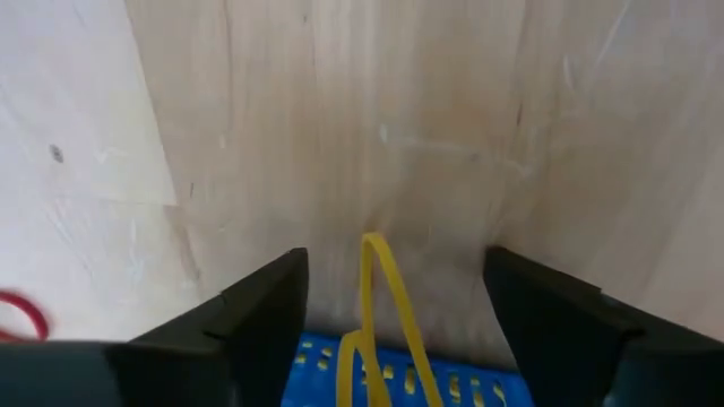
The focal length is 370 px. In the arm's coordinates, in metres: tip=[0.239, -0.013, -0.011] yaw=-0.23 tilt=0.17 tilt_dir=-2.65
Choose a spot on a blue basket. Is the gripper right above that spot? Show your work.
Blue basket: at (476, 388)
Where the gripper would land: (398, 271)
Gap right in the picture ≈ 0.027 m
Gap up in the picture ≈ -0.035 m
Picture right, in the arm's axes = (cos(yaw), sin(yaw)) = (cos(-0.23), sin(-0.23)) = (0.974, -0.228)
Picture up, in the arm's axes = (-sin(yaw), cos(yaw)) = (0.228, 0.974)
Move = gap right · picture right + gap up · picture up = 0.027 · (0.974, -0.228) + (-0.035) · (0.228, 0.974) = (0.018, -0.040) m
Goal = tip + move = (0.239, -0.013) + (0.018, -0.040) = (0.257, -0.053) m
Length of the move = √(0.018² + (-0.040)²) = 0.044 m
Lined up (within 0.02 m)? 0.044 ≥ 0.02, so no
